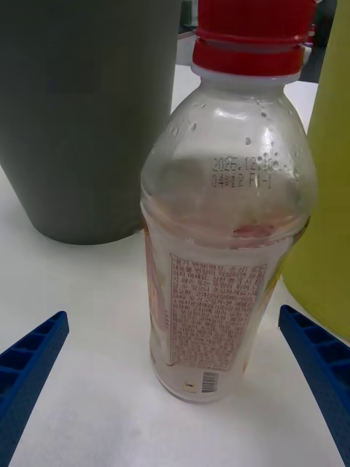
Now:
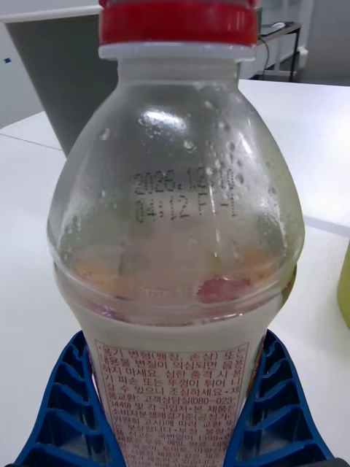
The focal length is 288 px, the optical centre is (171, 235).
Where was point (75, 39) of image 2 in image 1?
out of view
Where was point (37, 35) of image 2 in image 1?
out of view
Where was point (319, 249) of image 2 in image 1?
hidden
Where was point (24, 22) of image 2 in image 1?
out of view
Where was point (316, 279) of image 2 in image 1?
hidden
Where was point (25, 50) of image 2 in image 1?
out of view
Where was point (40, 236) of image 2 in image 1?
out of view
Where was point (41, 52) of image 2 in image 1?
out of view
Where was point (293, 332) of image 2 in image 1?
hidden
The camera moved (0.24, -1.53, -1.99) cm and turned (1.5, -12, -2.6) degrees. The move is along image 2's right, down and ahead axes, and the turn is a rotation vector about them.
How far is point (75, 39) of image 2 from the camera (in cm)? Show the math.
Match in image 1: out of view, so can't triangulate
Depth by eye ≈ 17.1 cm
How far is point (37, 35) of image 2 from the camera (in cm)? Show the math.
Match in image 1: out of view, so can't triangulate
Depth by eye ≈ 17.6 cm
